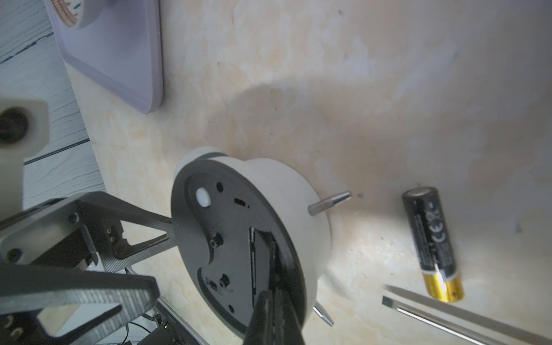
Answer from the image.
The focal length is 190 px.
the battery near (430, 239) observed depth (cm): 9
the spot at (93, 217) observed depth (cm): 15
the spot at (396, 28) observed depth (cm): 8
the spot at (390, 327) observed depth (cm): 12
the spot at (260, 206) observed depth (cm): 9
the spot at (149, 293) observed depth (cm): 10
